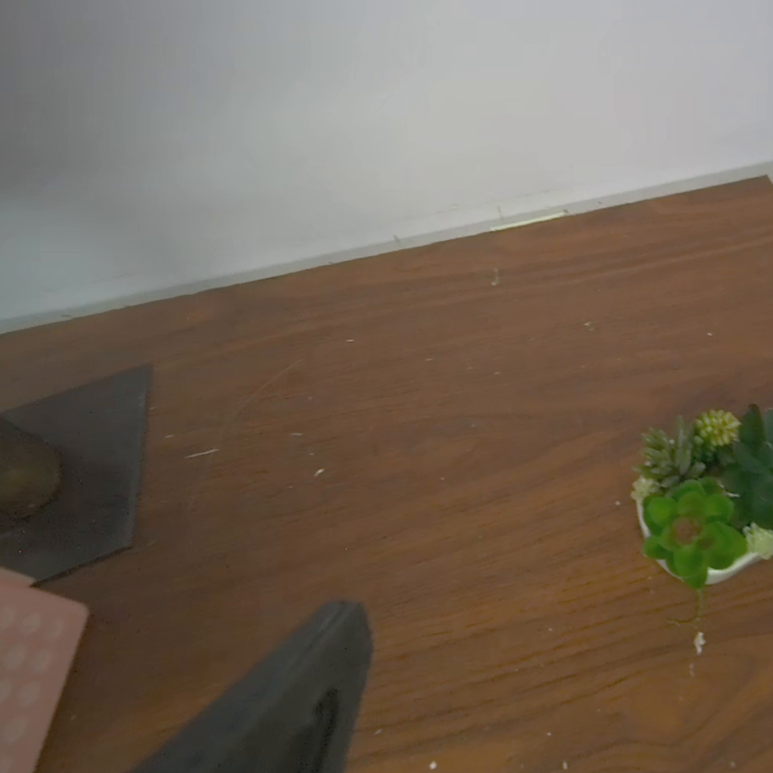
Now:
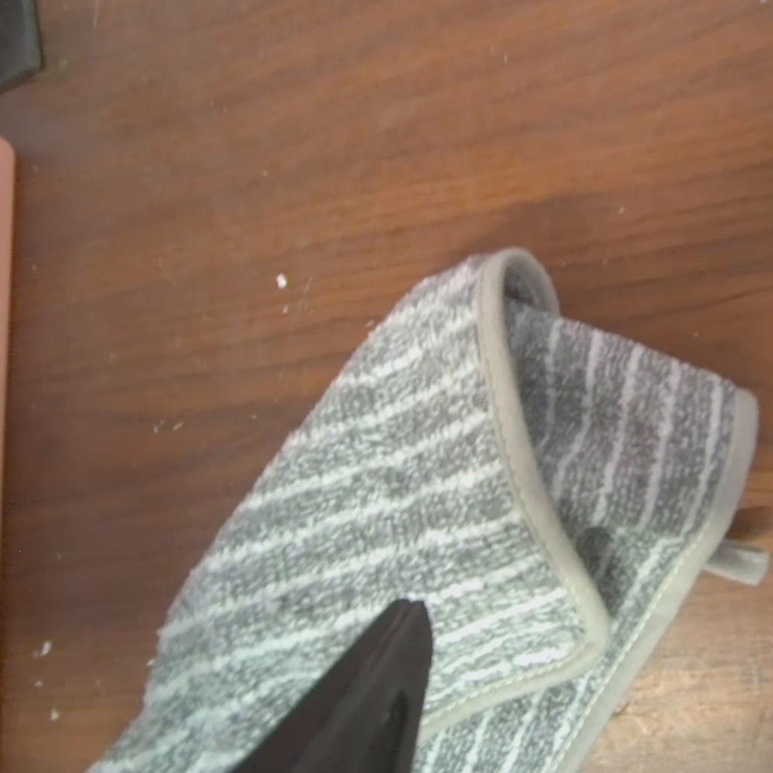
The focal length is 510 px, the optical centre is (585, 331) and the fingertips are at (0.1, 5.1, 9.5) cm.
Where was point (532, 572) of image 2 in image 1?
out of view
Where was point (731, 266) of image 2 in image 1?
[614, 660]
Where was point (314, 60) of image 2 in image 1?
[354, 539]
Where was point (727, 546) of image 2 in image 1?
out of view
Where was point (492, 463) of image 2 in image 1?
out of view
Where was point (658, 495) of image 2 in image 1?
out of view
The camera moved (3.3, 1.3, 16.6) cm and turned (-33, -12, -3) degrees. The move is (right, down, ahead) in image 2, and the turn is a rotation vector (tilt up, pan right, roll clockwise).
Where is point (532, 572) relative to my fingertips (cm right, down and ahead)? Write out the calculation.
Match in image 1: out of view, so can't triangulate
Estimated depth ≈ 12.7 cm
Right of the camera ≈ -1.3 cm
Down from the camera ≈ 5.6 cm
From the fingertips = (right, down, depth) - fingertips = (-1.3, 5.6, 12.7) - (0.1, 5.1, 9.5) = (-1.4, 0.5, 3.2) cm
Between the fingers? no
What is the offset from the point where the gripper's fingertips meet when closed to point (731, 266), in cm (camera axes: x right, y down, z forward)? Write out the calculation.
Match in image 1: (614, 660)
Lens distortion: small, but non-square pixels can throw off triangulation
Estimated depth ≈ 16.6 cm
Right of the camera = (x - centre x) · depth / focal length = (731 - 585) · 16.6 / 510 = 4.8 cm
Down from the camera = (y - centre y) · depth / focal length = (266 - 331) · 16.6 / 510 = -2.1 cm
From the fingertips = (right, down, depth) - fingertips = (4.8, -2.1, 16.6) - (0.1, 5.1, 9.5) = (4.7, -7.2, 7.1) cm
Between the fingers? no
